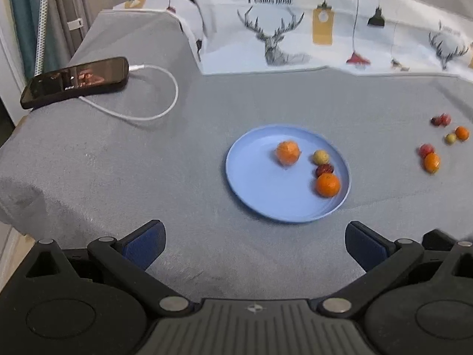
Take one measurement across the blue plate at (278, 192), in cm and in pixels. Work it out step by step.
Actual size ≈ 19.5 cm
Edges: (228, 151), (346, 196)
Size in the image = √((346 − 228)² + (196 − 151)²) = 126 px
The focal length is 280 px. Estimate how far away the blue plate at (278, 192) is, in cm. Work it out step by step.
Distance = focal length × actual size ÷ size in the image = 280 × 19.5 ÷ 126 = 43.3 cm
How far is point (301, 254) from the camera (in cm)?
34.9
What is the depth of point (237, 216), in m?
0.372
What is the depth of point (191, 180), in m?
0.370
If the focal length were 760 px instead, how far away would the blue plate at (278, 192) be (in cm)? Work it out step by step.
Distance = focal length × actual size ÷ size in the image = 760 × 19.5 ÷ 126 = 117.6 cm
